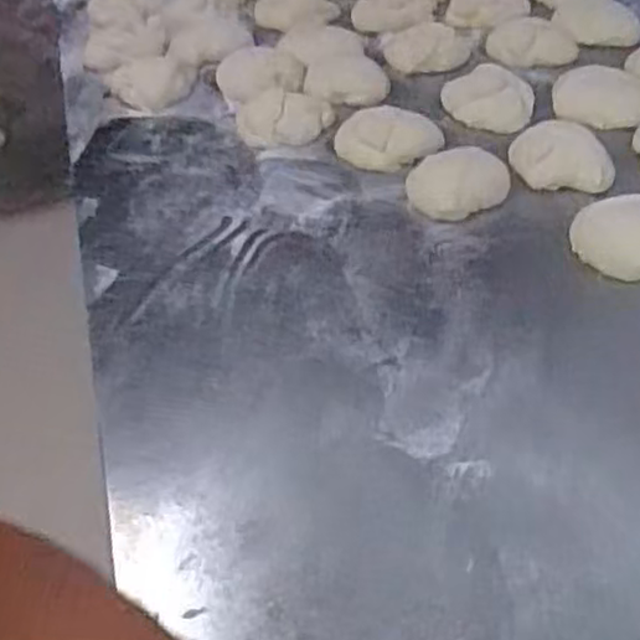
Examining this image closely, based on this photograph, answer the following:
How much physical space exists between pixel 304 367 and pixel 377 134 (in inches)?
14.55

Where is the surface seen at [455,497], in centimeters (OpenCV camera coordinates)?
(11.3, 14.6, 67.9)

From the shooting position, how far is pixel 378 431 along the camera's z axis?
741mm

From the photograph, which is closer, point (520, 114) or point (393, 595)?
point (393, 595)

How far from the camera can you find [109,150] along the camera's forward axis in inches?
45.63

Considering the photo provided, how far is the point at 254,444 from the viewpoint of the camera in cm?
76.7

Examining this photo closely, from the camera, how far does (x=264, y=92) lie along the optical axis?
3.819 ft

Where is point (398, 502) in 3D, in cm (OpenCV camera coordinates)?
(6.7, 15.0, 68.8)

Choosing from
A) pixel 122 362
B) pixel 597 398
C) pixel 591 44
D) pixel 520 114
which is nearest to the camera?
pixel 597 398

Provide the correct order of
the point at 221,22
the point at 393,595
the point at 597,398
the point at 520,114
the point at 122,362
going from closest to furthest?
the point at 393,595, the point at 597,398, the point at 122,362, the point at 520,114, the point at 221,22

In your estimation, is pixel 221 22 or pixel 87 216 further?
pixel 221 22

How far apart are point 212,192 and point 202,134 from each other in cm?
13.2

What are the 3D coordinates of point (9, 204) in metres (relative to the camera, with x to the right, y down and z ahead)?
(-0.910, -0.351, 2.607)

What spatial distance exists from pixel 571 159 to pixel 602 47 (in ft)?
1.008

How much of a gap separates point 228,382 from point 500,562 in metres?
0.325

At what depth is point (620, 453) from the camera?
26.45 inches

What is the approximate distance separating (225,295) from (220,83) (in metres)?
0.458

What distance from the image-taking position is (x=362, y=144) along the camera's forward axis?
1.043 metres

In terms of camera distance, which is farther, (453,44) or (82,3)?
(82,3)

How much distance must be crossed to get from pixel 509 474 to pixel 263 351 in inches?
11.09

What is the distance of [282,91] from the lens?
1163 mm

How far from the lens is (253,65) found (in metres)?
1.229

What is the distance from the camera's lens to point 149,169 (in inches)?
43.67
